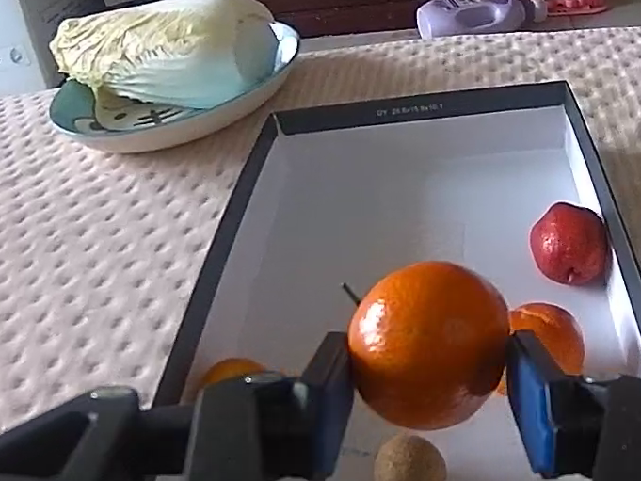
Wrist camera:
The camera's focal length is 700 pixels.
To put the red fruit at (568, 237) at the image centre by sliding the object itself, should it move right or left?
A. left
B. right
A.
Measured horizontally, which side edge of the photo is a longer distance from the large orange at (427, 335): right or left?
A. left
B. right
A.
For a time-of-flight sensor at the lens, would the red fruit at (568, 237) or the large orange at (427, 335) return its echo later? Select the red fruit at (568, 237) or the large orange at (427, 335).
A. the red fruit
B. the large orange
A.
In image pixel coordinates, with x growing rightward, does the red fruit at (568, 237) have a larger x value than the large orange at (427, 335)?
A. yes
B. no
A.
If someone denied that the large orange at (427, 335) is farther from the camera than the red fruit at (568, 237), would they be wrong or right?
A. right
B. wrong
A.
